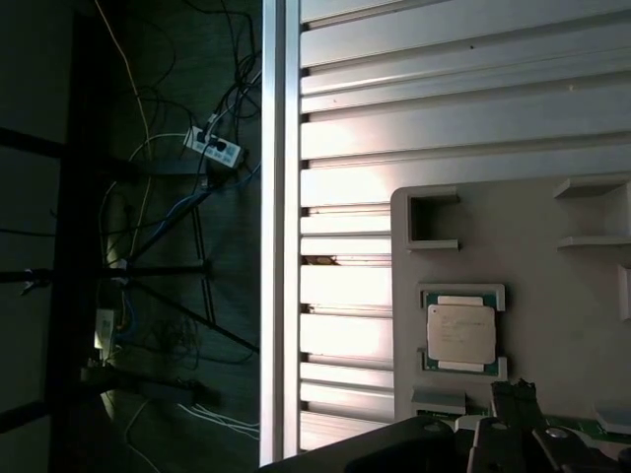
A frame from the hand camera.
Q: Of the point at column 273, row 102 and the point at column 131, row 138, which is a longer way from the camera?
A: Depth comparison of the point at column 273, row 102 and the point at column 131, row 138: the farther is the point at column 131, row 138.
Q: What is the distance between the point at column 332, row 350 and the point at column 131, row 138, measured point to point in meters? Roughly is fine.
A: The direct distance between the point at column 332, row 350 and the point at column 131, row 138 works out to 1.4 meters.
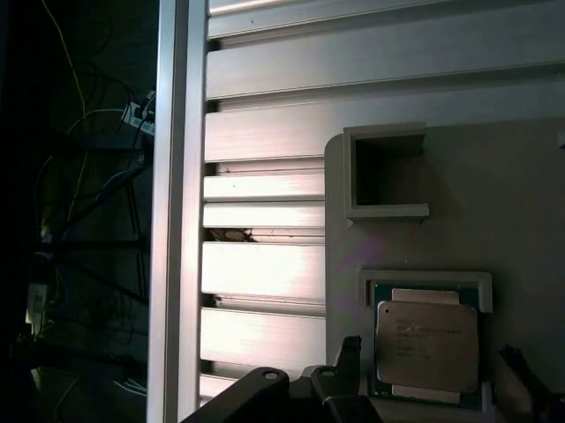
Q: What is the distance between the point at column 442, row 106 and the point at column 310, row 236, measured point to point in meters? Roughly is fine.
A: The direct distance between the point at column 442, row 106 and the point at column 310, row 236 works out to 0.1 meters.
